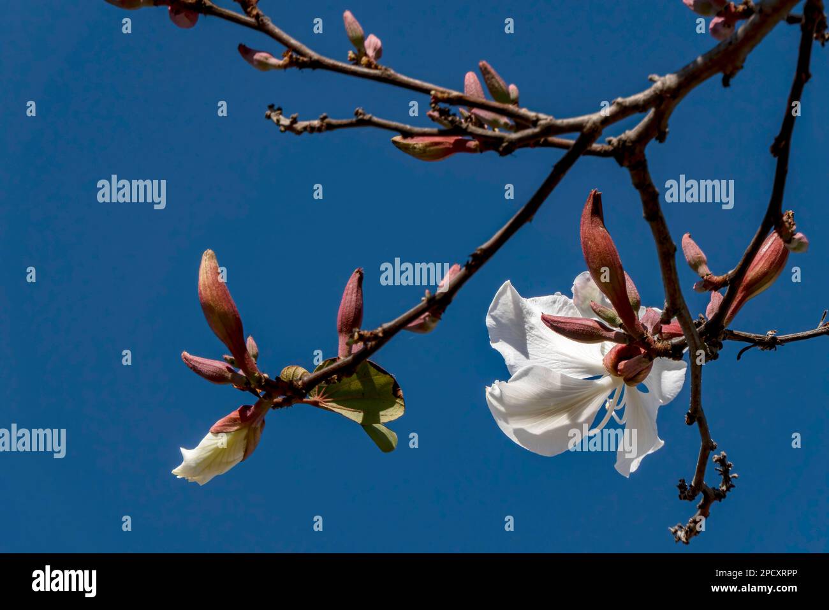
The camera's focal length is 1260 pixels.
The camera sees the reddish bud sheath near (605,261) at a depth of 38 centimeters.
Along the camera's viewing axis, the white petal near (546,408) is 43 centimeters out.
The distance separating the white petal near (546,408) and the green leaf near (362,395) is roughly 6 centimeters.
